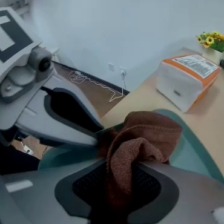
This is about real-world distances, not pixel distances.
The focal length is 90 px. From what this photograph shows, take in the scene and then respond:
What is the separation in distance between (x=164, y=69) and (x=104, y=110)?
1127 millimetres

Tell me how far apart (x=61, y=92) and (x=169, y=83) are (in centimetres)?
18.6

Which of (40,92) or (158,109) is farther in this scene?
(158,109)

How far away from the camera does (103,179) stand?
8.3 centimetres

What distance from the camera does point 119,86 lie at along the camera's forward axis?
4.288ft

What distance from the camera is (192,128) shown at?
12.9 centimetres

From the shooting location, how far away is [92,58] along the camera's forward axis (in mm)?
1303

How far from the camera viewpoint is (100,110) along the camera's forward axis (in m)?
1.27

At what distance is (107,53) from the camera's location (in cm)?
104.9

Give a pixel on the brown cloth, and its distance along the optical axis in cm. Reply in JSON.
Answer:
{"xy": [138, 140], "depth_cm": 9.2}

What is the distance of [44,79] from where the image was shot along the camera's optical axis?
0.10 metres

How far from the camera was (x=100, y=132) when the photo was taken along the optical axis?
0.14m

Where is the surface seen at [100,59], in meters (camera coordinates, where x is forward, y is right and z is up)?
(1.195, -0.169, 0.751)

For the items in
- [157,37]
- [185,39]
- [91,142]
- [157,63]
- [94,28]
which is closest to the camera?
[91,142]

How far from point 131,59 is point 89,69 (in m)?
0.94

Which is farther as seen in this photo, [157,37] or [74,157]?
[157,37]

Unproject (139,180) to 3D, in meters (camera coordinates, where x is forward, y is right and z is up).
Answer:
(0.071, 0.024, -0.064)

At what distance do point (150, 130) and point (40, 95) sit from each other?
0.432ft
